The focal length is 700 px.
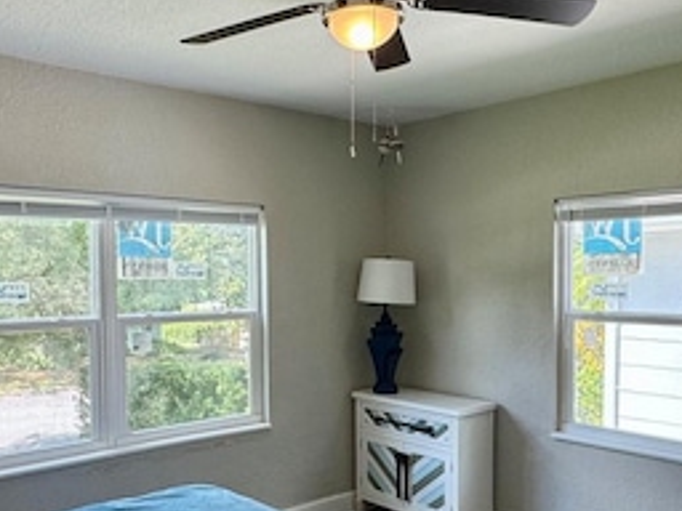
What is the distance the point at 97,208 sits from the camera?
3.26m

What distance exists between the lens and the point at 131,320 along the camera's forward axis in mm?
3386

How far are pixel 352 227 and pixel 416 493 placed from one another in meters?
1.61

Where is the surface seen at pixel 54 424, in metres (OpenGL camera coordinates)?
(-1.34, -0.80, -3.11)

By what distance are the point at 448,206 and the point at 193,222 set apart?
1.50 m

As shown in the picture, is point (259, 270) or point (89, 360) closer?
point (89, 360)

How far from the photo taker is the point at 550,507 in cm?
364

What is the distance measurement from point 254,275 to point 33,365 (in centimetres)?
128

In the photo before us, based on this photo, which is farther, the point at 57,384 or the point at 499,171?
the point at 499,171

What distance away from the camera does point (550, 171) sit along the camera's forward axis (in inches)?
146

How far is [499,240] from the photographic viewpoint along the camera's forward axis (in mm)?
3923

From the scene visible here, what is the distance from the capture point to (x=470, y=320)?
4057 mm

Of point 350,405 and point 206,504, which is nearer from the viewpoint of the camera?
point 206,504

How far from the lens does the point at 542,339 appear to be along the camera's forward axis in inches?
146

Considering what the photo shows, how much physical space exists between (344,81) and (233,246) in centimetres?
107

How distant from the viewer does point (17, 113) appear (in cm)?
297

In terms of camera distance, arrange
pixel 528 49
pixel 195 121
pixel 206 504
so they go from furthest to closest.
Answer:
pixel 195 121
pixel 528 49
pixel 206 504

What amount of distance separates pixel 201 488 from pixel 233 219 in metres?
1.59

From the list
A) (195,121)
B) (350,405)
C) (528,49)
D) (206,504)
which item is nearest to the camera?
(206,504)

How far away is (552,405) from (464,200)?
1.24 meters

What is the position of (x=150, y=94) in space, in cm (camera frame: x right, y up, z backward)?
(-95, 77, -343)

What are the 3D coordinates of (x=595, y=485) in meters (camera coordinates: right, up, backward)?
(1.25, -1.16, -3.48)

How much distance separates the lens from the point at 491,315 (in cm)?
395
